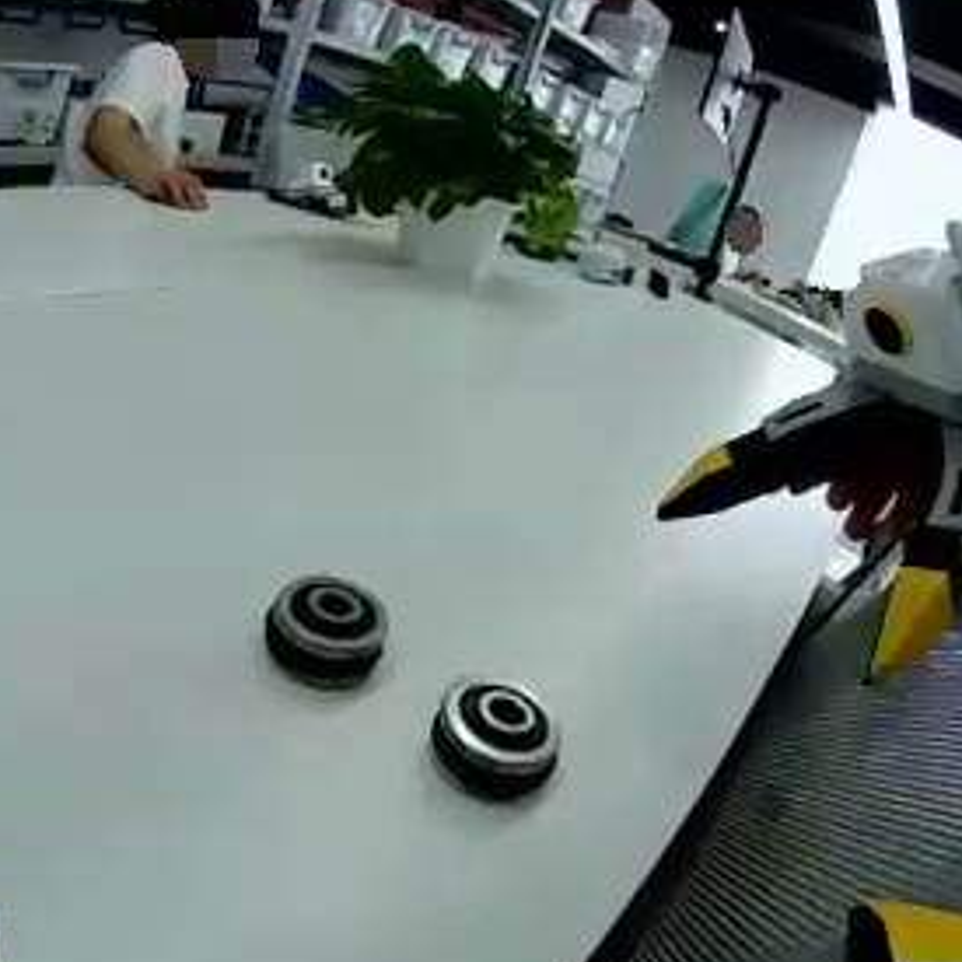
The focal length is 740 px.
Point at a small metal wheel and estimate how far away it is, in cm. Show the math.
Position in the image: (320, 627)
Endpoints: (269, 620), (382, 643)
Size in pixels = sqrt((382 - 269)**2 + (643 - 620)**2) = 115 px
Actual size ~ 4.0 cm
Depth = focal length * actual size / size in pixels = 740 * 4.0 / 115 = 25.7 cm
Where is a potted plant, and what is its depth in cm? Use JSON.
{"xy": [453, 155], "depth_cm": 81.0}
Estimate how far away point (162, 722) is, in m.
0.22
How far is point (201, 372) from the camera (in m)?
0.46
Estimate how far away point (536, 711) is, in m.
0.25
